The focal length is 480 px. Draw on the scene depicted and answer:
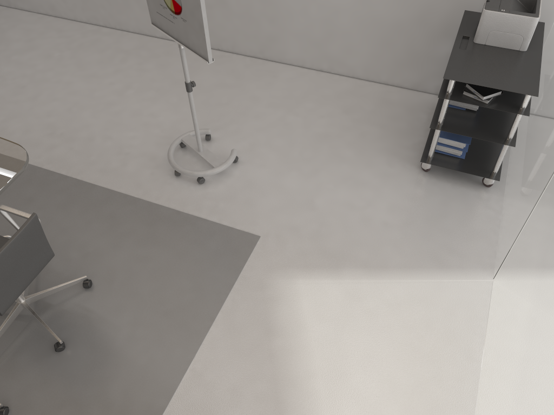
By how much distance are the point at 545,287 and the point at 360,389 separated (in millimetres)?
1125

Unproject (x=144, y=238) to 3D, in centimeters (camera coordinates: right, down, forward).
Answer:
(-92, 21, 332)

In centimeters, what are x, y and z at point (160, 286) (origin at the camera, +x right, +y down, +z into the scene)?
(-74, 50, 306)

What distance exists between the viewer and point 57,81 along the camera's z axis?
4650 mm

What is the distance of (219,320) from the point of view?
9.48 ft

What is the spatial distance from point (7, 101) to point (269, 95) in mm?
2431

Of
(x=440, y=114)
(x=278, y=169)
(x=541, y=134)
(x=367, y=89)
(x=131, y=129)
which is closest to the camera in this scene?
(x=541, y=134)

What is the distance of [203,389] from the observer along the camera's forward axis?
8.57 feet

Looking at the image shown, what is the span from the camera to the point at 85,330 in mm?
2857

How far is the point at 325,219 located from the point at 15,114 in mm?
2985

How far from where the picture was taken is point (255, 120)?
417cm

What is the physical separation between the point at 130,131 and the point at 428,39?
2647mm

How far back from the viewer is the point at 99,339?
2.82m

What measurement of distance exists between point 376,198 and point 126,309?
189 centimetres

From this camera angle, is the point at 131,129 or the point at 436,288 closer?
the point at 436,288

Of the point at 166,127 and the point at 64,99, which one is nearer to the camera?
the point at 166,127

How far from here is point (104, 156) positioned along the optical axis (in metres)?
3.91

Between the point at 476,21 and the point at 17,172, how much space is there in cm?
328

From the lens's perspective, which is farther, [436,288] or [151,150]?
[151,150]

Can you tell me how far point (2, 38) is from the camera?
17.2 feet

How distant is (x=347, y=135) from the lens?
4.01m

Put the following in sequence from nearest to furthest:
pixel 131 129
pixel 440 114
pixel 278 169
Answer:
pixel 440 114 < pixel 278 169 < pixel 131 129

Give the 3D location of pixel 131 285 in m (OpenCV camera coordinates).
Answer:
(-0.93, 0.50, 3.06)
